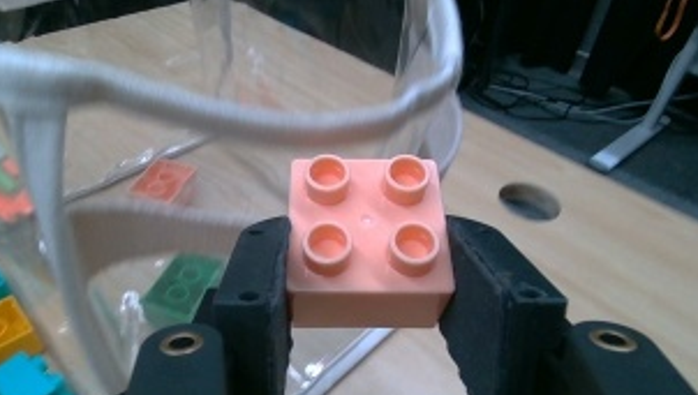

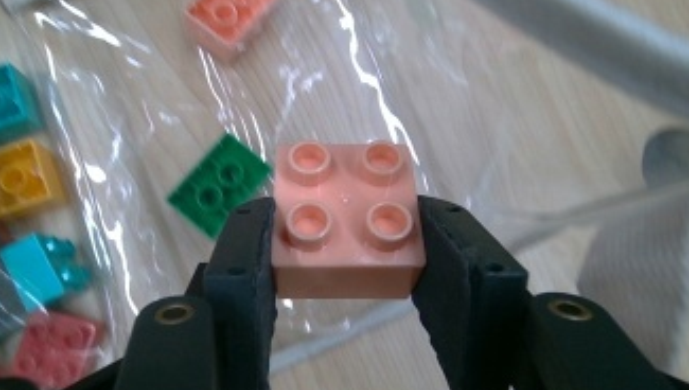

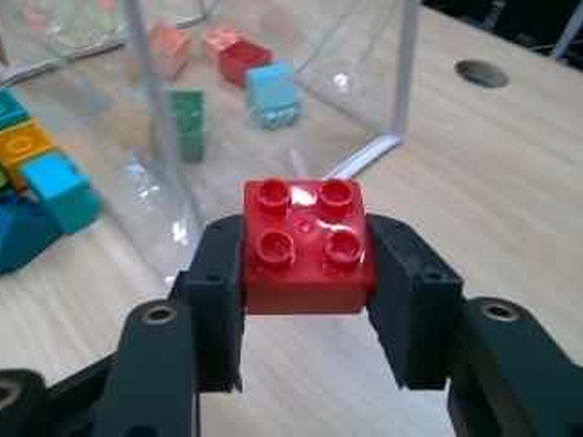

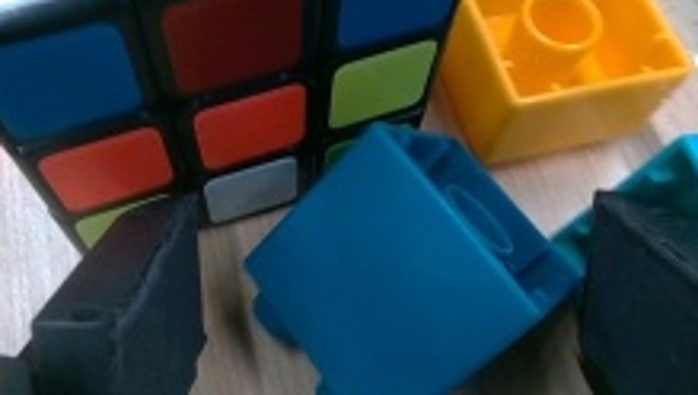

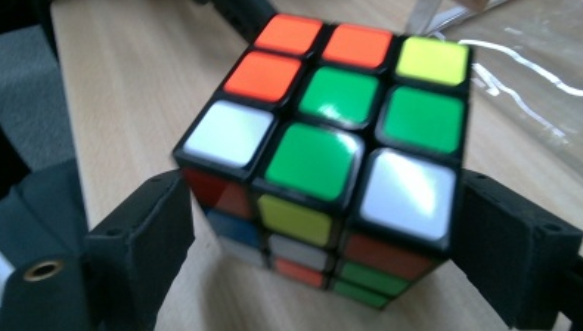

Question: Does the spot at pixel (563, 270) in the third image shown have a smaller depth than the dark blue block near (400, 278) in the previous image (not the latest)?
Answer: no

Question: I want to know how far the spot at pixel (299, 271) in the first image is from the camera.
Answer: 9.3 cm

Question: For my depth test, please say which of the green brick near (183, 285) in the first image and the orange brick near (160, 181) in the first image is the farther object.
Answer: the orange brick

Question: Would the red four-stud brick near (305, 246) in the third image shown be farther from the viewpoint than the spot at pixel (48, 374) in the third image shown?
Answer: no

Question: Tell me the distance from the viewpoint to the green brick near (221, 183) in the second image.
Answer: 22.9 cm

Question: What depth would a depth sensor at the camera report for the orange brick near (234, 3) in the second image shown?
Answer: 24.7 cm

